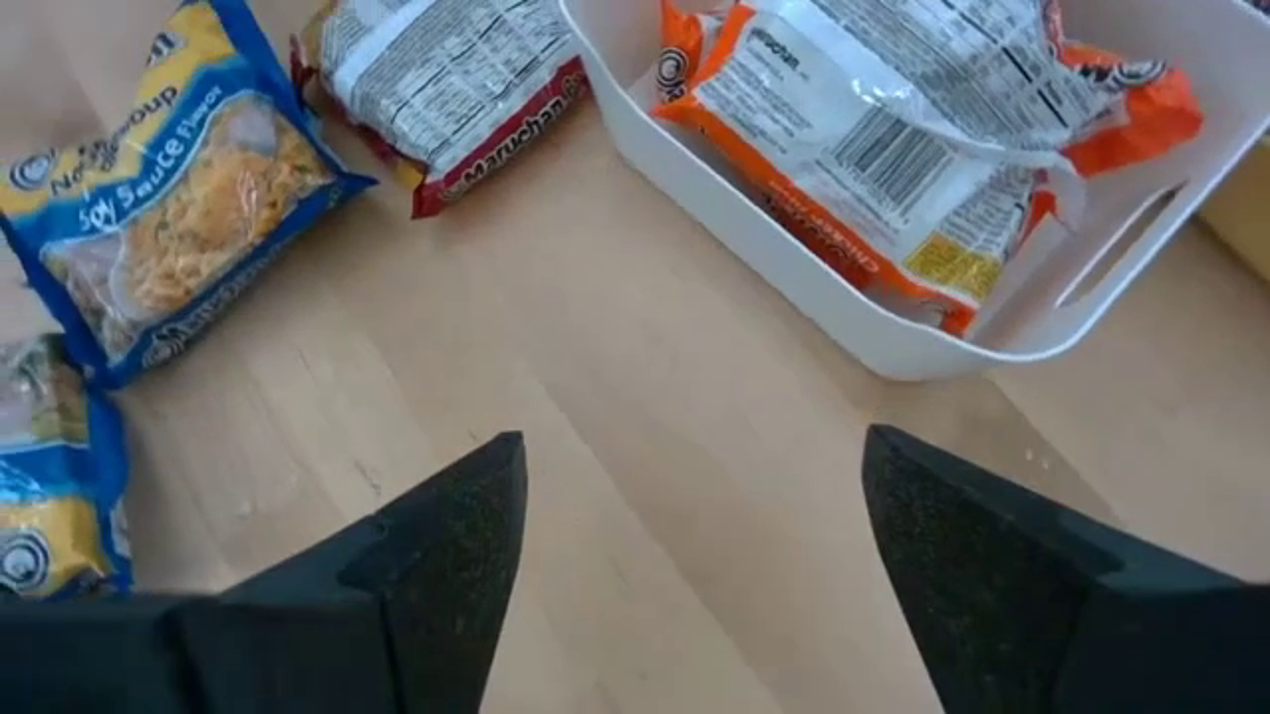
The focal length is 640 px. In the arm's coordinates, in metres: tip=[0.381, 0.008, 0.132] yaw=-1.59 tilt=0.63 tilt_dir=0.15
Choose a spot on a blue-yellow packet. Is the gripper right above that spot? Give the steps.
Blue-yellow packet: pixel (155, 211)
Going straight down, the gripper lands at: (707, 500)
Error right in the picture ≈ -0.217 m
Error up in the picture ≈ 0.112 m
Picture right, in the arm's axes = (cos(yaw), sin(yaw)) = (cos(-1.59), sin(-1.59)) = (-0.019, -1.000)
Picture up, in the arm's axes = (-sin(yaw), cos(yaw)) = (1.000, -0.019)
Move = error right · picture right + error up · picture up = -0.217 · (-0.019, -1.000) + 0.112 · (1.000, -0.019) = (0.116, 0.215) m
Goal = tip + move = (0.381, 0.008) + (0.116, 0.215) = (0.497, 0.223) m
Distance to move = √(0.116² + 0.215²) = 0.244 m
Lined up (within 0.02 m)? 0.244 ≥ 0.02, so no
